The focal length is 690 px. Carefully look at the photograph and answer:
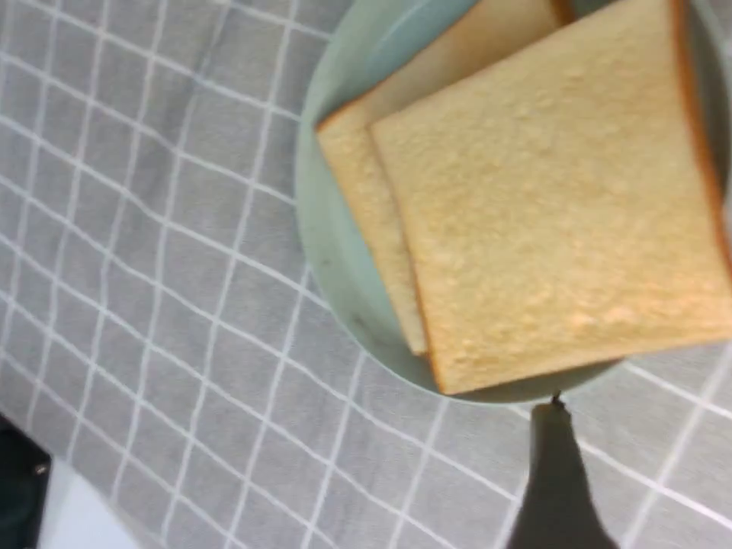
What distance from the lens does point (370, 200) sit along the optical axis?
0.297m

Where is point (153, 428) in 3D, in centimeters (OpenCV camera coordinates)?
(-13.2, 9.6, 44.6)

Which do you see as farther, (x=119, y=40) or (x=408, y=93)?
(x=119, y=40)

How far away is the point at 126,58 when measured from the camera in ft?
1.404

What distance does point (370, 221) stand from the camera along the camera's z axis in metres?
0.299

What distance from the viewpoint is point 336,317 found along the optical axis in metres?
0.323

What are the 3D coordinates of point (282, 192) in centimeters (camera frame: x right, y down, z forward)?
(-4.3, -4.3, 36.6)

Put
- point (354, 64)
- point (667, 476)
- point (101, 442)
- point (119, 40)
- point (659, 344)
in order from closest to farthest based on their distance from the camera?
point (659, 344), point (667, 476), point (354, 64), point (119, 40), point (101, 442)

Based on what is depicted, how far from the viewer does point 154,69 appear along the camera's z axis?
41.5cm

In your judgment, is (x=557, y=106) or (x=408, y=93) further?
(x=408, y=93)

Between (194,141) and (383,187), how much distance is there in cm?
15.2

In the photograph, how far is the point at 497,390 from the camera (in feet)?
0.935

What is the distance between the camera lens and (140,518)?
1.519 ft

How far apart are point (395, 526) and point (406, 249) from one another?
0.492 ft

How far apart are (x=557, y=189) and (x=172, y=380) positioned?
28.1 cm

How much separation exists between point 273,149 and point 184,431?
0.183 m

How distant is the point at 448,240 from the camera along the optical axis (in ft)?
0.872

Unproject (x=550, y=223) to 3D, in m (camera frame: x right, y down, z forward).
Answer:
(0.066, -0.018, 0.243)

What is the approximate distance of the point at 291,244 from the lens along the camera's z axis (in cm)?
36.6

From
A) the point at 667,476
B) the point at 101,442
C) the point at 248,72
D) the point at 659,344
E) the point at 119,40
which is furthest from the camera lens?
the point at 101,442

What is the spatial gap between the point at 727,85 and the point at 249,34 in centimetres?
23.6

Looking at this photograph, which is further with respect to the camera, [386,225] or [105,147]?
[105,147]

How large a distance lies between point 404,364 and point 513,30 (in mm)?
149
